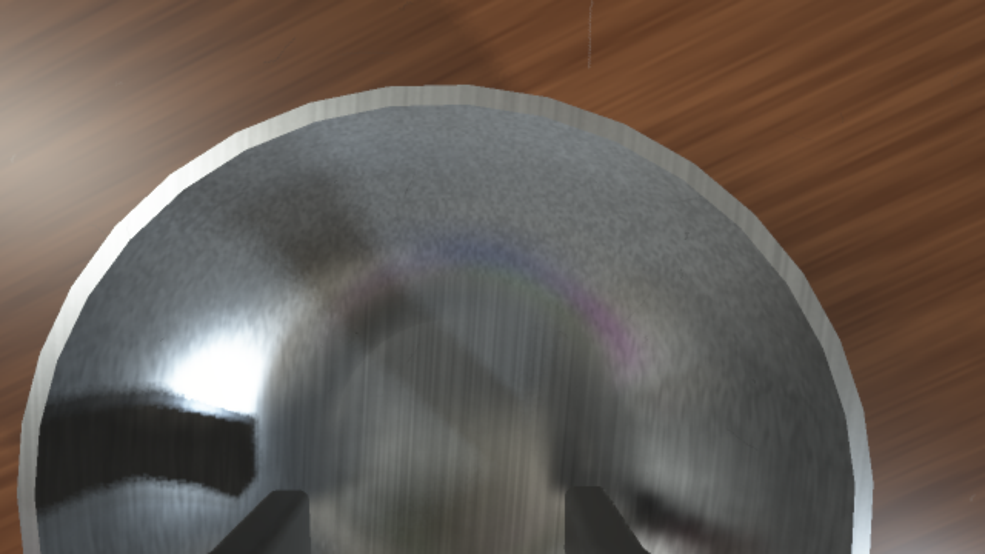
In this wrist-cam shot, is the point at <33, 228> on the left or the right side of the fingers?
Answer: left
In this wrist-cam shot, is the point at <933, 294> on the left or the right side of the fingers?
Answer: right
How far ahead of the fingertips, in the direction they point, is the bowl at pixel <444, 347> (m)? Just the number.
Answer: 0.014
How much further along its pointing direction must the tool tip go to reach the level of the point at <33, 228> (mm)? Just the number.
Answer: 20
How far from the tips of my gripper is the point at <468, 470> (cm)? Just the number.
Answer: 1.6
